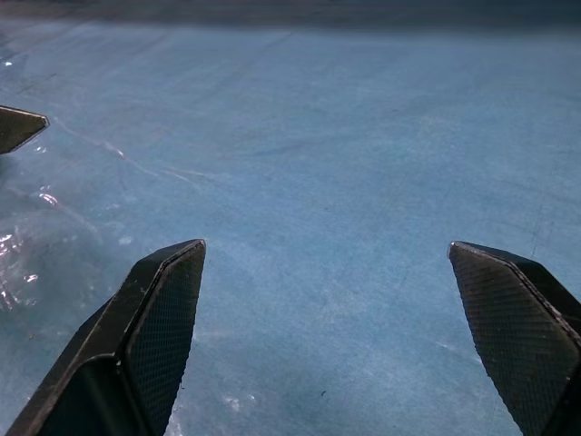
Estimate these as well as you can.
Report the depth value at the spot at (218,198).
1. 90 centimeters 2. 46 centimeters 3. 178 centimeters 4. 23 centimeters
4
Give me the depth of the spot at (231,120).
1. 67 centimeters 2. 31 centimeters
2
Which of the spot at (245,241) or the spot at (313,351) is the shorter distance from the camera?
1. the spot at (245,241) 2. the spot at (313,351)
2
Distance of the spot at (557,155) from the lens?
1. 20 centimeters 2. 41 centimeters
1
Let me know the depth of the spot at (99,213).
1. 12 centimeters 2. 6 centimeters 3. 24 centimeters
3
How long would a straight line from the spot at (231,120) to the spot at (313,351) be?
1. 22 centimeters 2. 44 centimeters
1
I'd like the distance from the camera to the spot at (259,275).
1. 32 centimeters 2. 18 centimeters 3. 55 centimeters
2
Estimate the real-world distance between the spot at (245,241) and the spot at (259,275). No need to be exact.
3 centimeters
